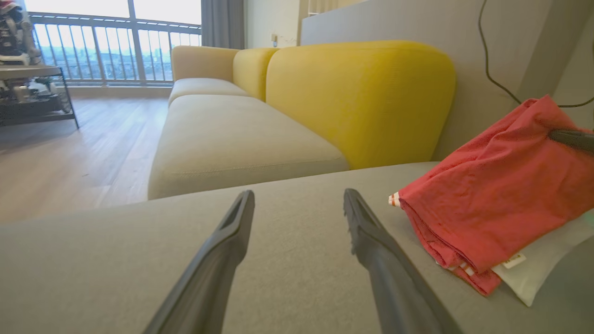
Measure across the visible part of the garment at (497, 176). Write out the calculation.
Real span ≈ 13.1 cm
Edge pixels: (471, 139), (540, 236)
Span in the image = √((540 - 471)² + (236 - 139)²) = 119 px
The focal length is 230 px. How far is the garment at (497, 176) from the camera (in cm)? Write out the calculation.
Distance from the camera = focal length × real span / span in the image = 230 × 13.1 / 119 = 25.3 cm
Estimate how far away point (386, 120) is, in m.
0.673
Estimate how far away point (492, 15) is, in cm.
60.8
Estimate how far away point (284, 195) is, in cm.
39.1
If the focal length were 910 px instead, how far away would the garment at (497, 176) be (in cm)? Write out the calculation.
Distance from the camera = focal length × real span / span in the image = 910 × 13.1 / 119 = 100.2 cm
